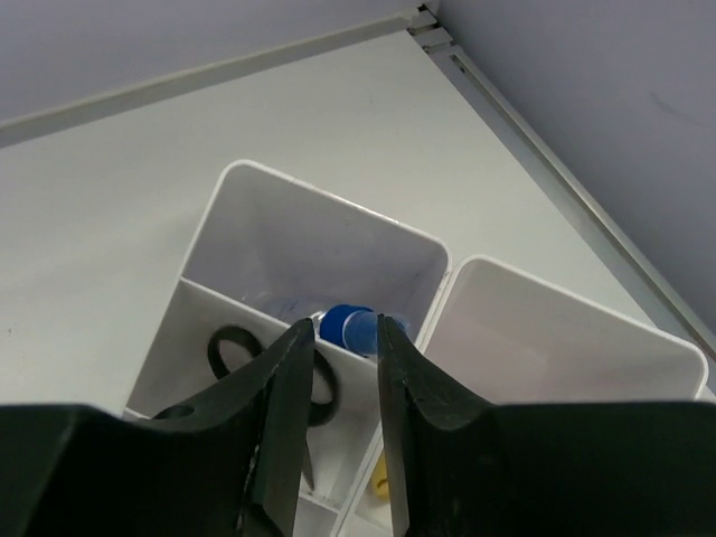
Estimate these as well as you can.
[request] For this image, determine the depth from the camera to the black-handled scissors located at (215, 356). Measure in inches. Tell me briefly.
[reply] It's 7.4 inches away.
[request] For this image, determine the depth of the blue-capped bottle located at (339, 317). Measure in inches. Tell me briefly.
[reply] It's 7.3 inches away.
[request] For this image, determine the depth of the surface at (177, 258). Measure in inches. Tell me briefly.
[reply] It's 11.6 inches away.
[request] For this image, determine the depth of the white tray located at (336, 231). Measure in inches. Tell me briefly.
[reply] It's 7.0 inches away.
